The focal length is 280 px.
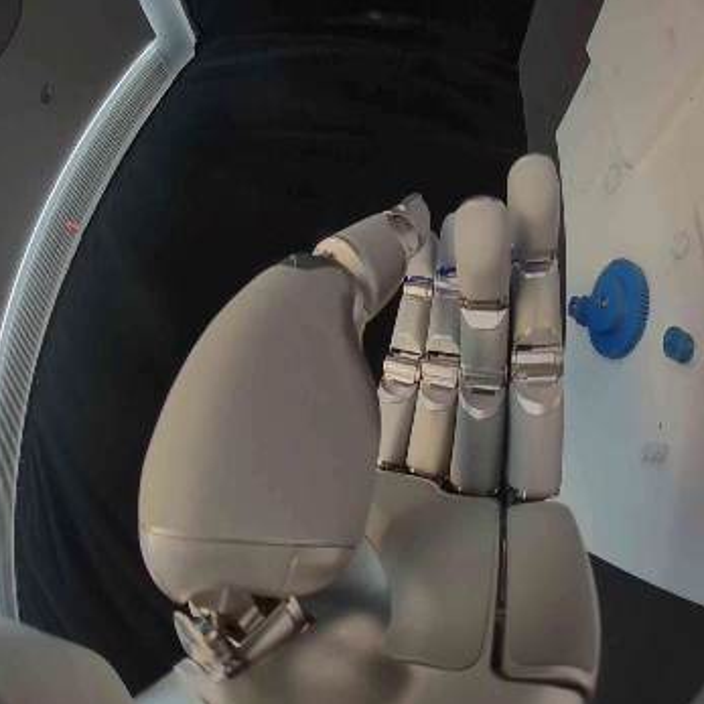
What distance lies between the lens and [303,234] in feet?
2.568

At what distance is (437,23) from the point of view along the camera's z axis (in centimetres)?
81.4

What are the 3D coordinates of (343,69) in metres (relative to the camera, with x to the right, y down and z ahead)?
(-0.033, -0.864, 0.846)

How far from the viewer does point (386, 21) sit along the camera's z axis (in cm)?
84.6

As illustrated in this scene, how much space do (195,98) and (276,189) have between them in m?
0.648

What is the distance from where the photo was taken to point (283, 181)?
80.7 centimetres

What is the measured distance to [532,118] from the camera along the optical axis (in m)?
0.340

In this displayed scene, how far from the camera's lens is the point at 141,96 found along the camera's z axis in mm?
861

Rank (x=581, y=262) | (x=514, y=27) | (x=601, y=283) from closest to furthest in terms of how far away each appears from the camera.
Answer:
(x=601, y=283)
(x=581, y=262)
(x=514, y=27)

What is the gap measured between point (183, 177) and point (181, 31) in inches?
28.86

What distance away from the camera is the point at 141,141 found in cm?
89.2

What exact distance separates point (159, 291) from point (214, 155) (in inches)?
17.41

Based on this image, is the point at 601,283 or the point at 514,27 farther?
the point at 514,27

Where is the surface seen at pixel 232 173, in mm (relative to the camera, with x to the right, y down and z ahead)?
(-417, -484, 825)

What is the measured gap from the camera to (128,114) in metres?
0.854

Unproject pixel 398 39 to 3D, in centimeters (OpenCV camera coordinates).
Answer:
(19.8, -103.9, 85.3)

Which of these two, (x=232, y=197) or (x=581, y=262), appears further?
(x=232, y=197)

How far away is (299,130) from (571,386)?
3.161 ft

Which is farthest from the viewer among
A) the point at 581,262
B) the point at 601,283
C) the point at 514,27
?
the point at 514,27

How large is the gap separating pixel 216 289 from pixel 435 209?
0.693 meters

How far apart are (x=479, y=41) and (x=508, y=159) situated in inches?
22.19

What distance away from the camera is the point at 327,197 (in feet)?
2.594
